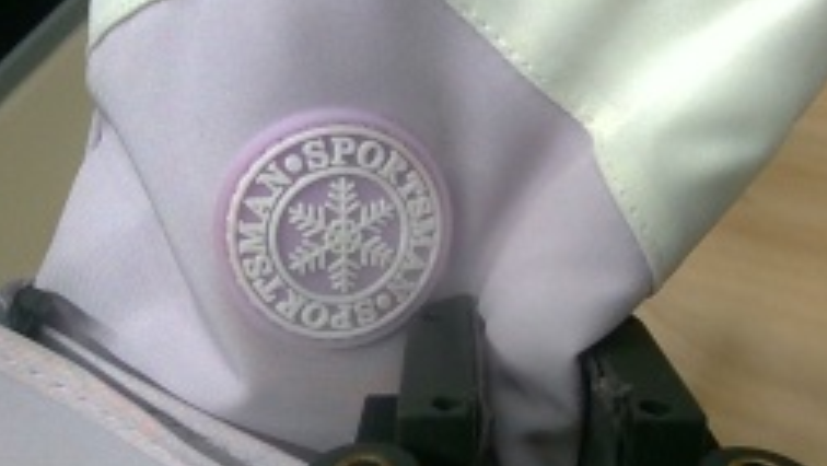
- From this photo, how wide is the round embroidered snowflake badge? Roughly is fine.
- Probably around 3 centimeters.
